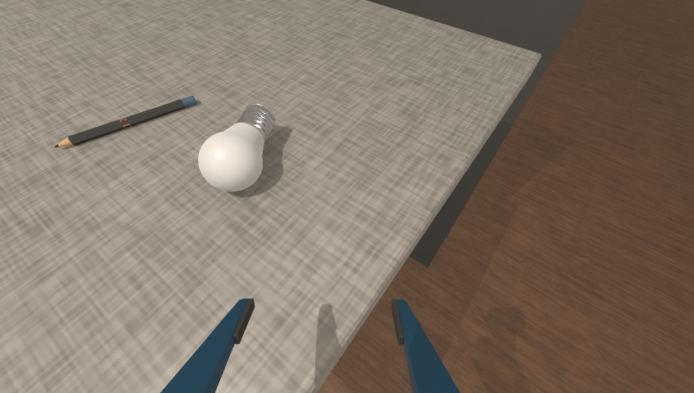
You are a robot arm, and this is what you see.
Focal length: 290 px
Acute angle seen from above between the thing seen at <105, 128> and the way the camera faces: 56 deg
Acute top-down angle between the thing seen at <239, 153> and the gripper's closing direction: 77 deg
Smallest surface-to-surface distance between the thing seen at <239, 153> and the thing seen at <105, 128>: 7.5cm
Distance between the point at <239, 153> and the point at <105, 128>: 15.3cm
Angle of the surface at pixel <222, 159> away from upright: 51 deg
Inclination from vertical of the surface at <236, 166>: 32 deg
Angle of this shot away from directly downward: 36 deg
